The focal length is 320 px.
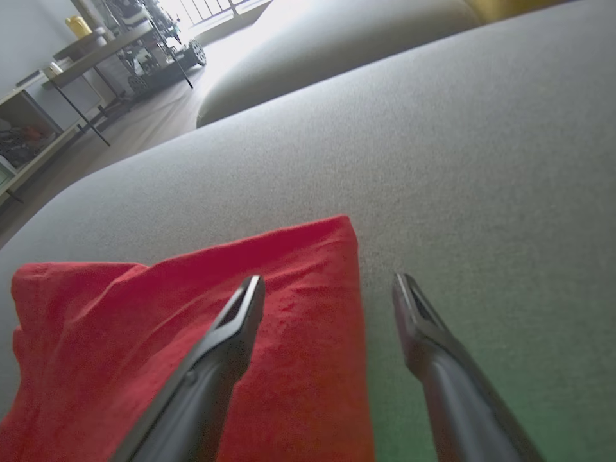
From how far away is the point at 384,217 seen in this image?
0.594 feet

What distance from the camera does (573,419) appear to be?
4.03 inches

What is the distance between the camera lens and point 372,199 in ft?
0.63

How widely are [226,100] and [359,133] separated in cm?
45.3

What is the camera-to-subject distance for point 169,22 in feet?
8.04

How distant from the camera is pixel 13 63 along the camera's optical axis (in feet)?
7.55

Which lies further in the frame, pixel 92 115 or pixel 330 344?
pixel 92 115

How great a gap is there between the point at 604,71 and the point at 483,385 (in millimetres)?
243

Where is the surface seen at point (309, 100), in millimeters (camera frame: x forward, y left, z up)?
(336, -2, 137)

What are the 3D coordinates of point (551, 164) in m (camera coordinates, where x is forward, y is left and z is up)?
(0.160, -0.127, 0.035)

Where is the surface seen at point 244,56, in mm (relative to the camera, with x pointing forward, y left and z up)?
(701, 138, 383)

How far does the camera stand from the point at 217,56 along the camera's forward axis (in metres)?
2.64

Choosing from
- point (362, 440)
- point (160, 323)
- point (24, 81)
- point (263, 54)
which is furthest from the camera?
point (24, 81)

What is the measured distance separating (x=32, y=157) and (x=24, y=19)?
122.0cm

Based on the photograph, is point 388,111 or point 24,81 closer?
point 388,111

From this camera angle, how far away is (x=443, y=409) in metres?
0.07

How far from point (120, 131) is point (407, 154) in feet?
8.13

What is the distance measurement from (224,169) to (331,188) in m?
0.13

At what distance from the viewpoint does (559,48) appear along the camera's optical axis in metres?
0.23

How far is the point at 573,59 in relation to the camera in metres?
0.21

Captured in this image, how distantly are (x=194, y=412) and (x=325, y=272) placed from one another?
0.08 meters

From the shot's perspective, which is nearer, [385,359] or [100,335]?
[385,359]

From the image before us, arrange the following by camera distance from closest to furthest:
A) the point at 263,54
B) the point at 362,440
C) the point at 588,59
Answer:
the point at 362,440
the point at 588,59
the point at 263,54
